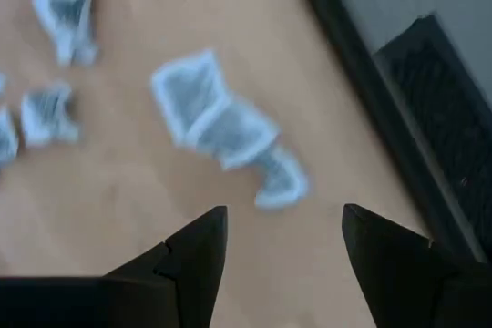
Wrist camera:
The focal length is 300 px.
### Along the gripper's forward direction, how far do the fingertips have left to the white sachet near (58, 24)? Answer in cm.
Something like 13.3 cm.

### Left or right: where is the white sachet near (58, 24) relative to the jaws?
Left, no doubt.

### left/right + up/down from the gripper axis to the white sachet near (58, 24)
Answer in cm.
Go 15.0 cm left and 7.6 cm up.

